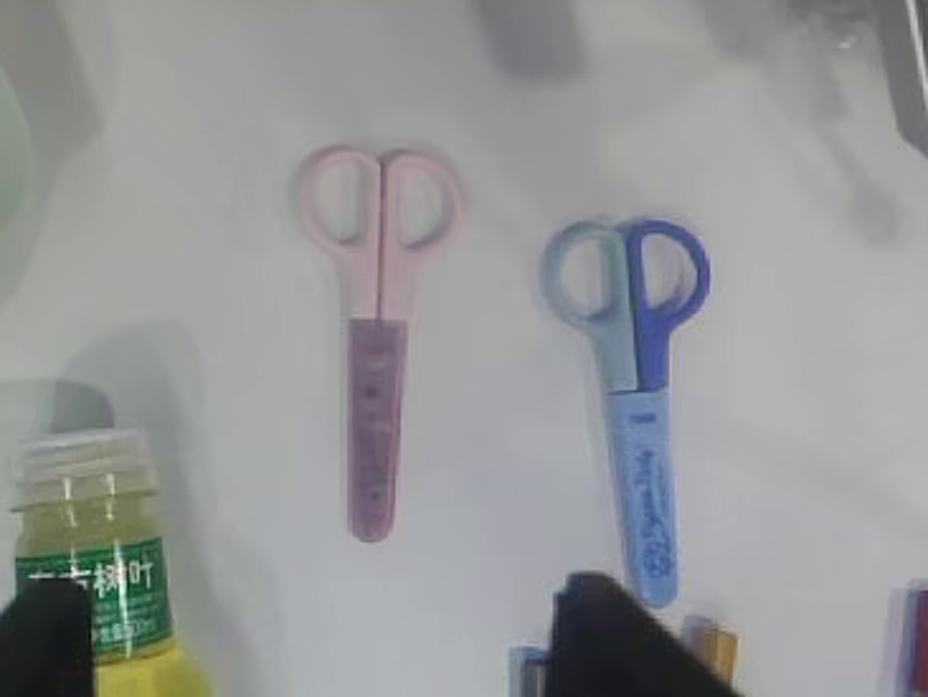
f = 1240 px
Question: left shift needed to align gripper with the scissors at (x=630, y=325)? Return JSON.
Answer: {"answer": false}

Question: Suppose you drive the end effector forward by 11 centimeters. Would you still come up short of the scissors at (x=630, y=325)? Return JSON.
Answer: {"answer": true}

